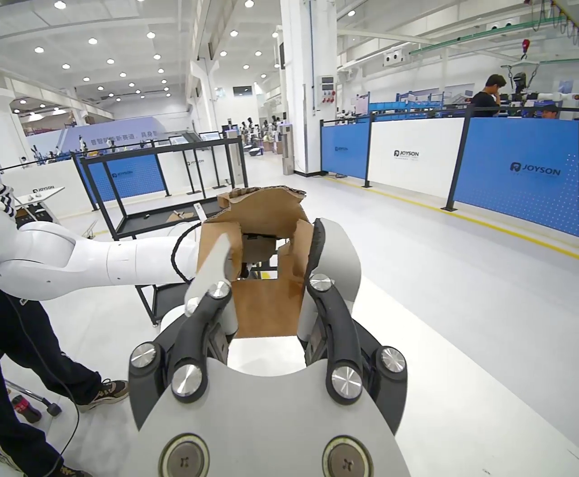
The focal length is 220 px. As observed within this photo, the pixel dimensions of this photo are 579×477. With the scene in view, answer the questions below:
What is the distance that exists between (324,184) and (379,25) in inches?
148.13

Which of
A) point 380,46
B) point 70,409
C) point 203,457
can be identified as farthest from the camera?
point 380,46

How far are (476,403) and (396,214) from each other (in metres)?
2.619

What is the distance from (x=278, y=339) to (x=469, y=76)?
5.695 meters

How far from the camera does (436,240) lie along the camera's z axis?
1.971 m

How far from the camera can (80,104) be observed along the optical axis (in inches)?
189.93

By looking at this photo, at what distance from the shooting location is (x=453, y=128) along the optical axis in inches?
89.22

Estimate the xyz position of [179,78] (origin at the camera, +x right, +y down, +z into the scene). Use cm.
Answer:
(-223.6, -406.7, 530.7)

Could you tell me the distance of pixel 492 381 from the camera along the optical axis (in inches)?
13.58

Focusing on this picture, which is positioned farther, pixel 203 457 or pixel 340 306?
pixel 340 306

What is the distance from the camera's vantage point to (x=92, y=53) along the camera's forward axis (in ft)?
13.617

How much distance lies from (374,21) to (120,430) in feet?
22.951

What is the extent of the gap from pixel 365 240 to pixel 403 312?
70.20 inches

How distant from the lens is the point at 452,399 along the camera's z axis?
1.107ft

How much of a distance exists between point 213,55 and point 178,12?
1.321 m

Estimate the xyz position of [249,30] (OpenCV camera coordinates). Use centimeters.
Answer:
(-39.8, -473.5, 457.4)

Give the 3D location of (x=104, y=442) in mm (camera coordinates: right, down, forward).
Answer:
(-677, 847, 872)

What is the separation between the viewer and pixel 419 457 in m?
0.284

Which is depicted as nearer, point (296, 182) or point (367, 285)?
point (367, 285)

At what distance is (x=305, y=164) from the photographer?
181.68 inches

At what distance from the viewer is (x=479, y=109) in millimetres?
2010

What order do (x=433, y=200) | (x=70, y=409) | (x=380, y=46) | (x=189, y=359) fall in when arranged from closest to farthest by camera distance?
(x=189, y=359), (x=70, y=409), (x=433, y=200), (x=380, y=46)

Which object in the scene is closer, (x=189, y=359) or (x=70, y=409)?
(x=189, y=359)
